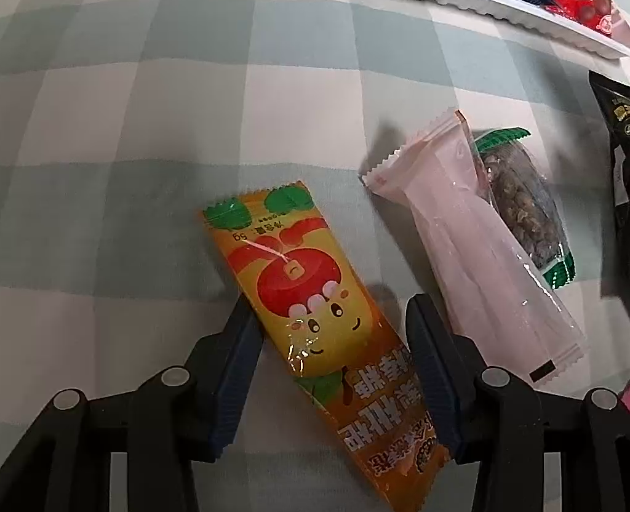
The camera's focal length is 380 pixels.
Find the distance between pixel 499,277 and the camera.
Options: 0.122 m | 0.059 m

0.122 m

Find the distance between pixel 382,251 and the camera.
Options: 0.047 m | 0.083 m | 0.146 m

0.146 m

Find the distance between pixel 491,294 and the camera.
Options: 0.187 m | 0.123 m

0.123 m

